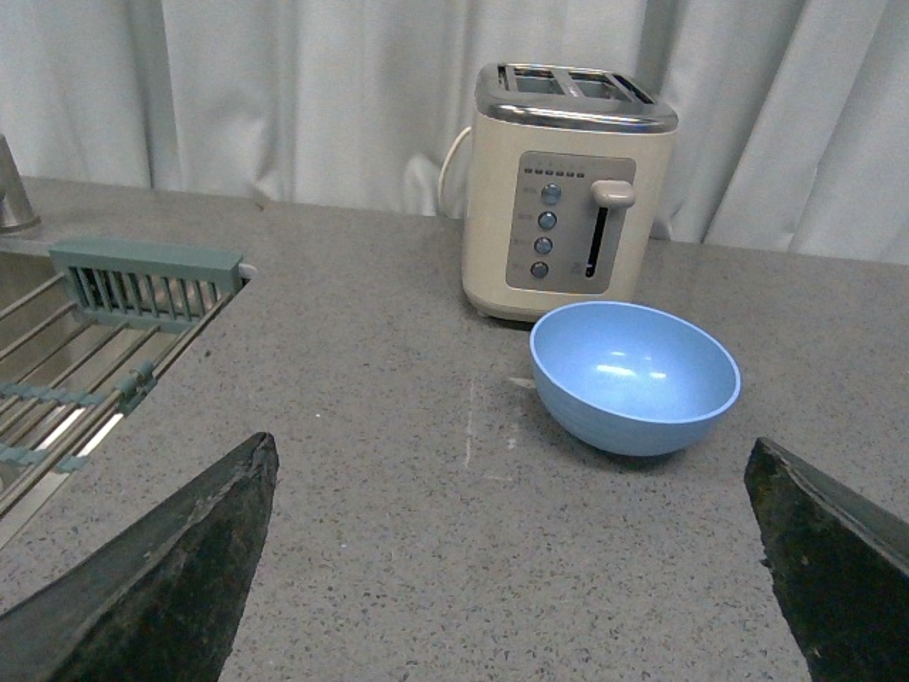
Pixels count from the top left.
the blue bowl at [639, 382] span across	132 mm
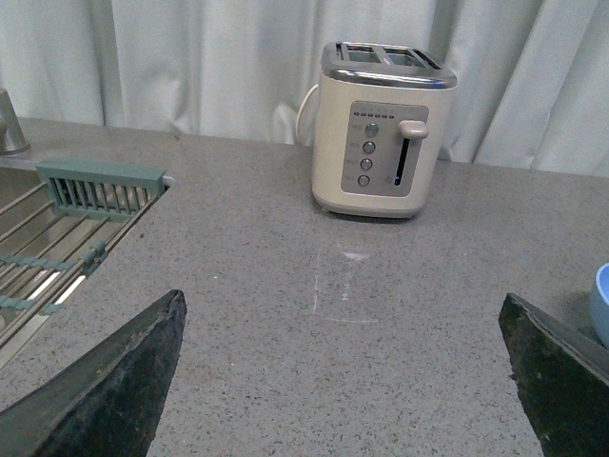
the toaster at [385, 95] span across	145 mm
